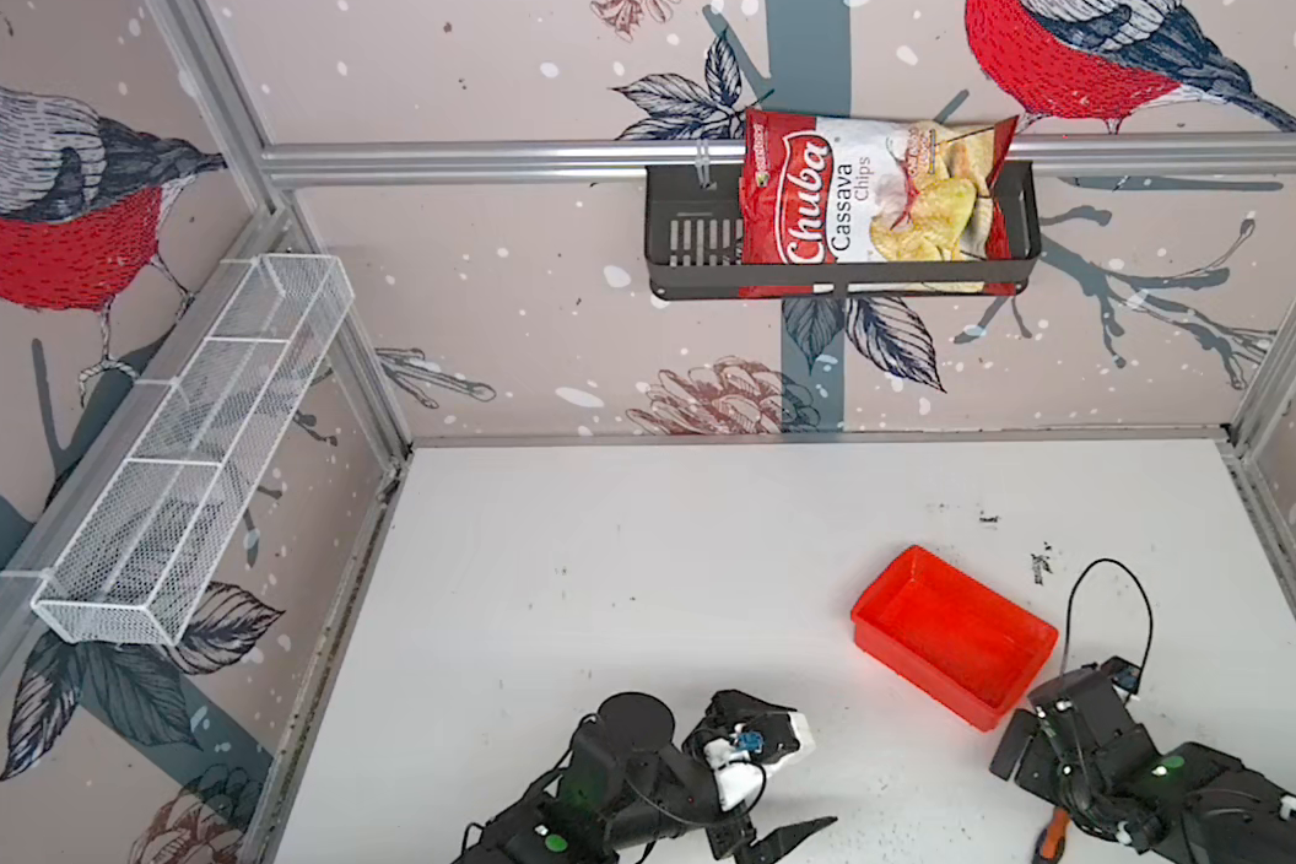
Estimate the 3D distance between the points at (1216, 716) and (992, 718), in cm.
26.0
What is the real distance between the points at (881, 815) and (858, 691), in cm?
14.3
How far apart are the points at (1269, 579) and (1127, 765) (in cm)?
53.0
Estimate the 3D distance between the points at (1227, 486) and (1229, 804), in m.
0.699
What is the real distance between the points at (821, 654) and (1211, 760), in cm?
45.8
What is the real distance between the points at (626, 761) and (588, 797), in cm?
4.1
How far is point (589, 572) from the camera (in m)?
1.096
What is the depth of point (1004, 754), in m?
0.825
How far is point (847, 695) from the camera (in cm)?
98.2
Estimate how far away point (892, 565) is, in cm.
102.5
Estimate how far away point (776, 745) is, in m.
0.641
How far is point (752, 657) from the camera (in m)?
1.015
